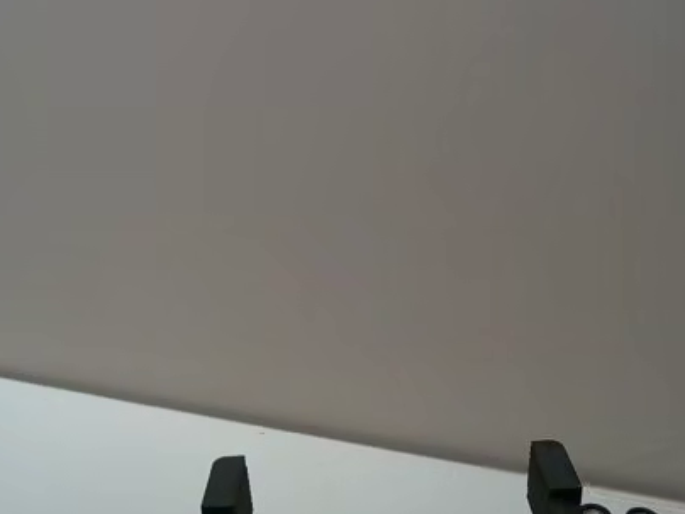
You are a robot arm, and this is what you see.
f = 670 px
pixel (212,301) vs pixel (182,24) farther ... Pixel (212,301)
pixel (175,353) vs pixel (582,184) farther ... Pixel (175,353)
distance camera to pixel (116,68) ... 0.402 m
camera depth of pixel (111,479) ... 0.417 m
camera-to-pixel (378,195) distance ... 0.388 m
